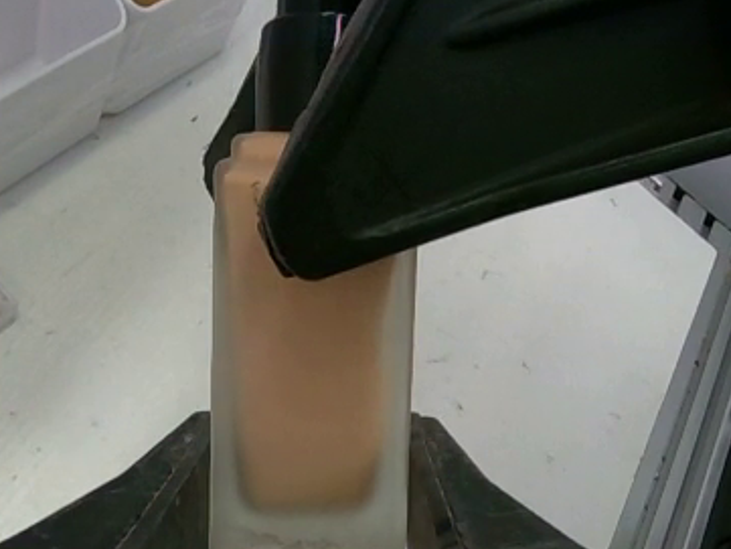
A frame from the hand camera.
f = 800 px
camera depth of the foundation bottle at x=312, y=357: 12.1 cm
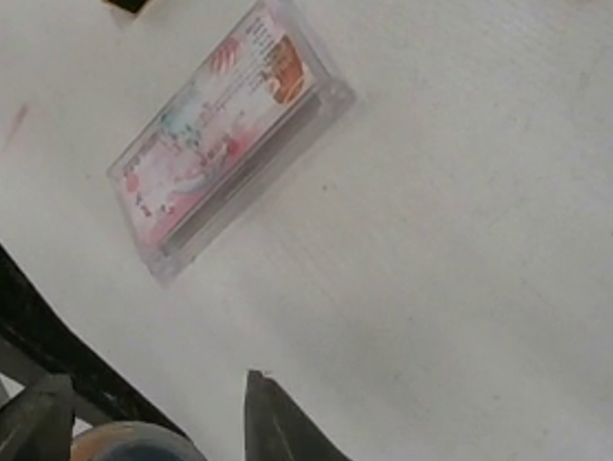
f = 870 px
camera depth of pixel x=232, y=193: 36.1 cm
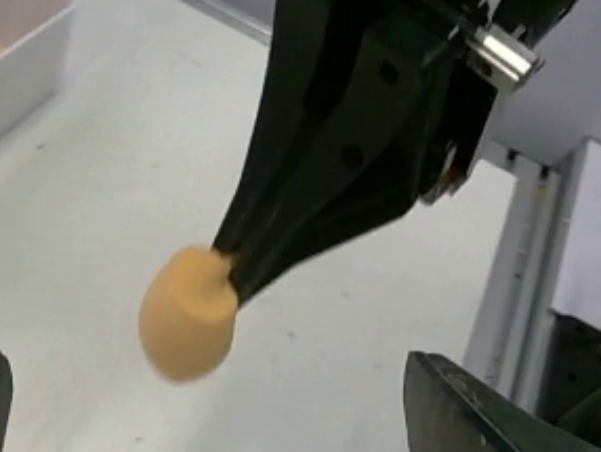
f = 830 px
camera depth of the sponge at x=190, y=316: 26.7 cm
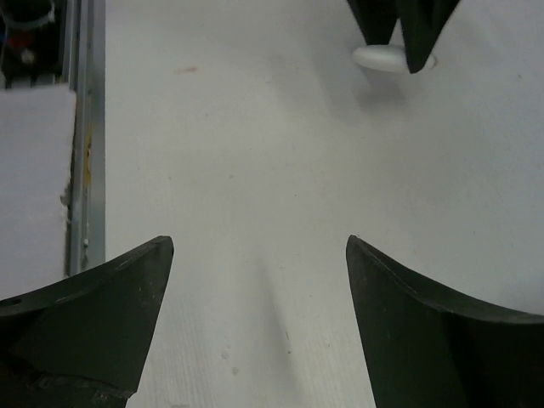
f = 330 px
camera depth of the metal rail at x=86, y=137: 38.5 cm
